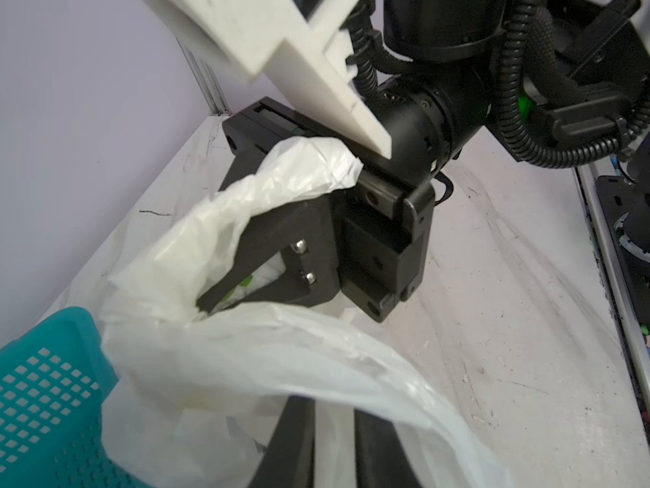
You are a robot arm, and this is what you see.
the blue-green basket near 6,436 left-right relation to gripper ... left
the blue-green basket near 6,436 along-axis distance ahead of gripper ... 133 millimetres
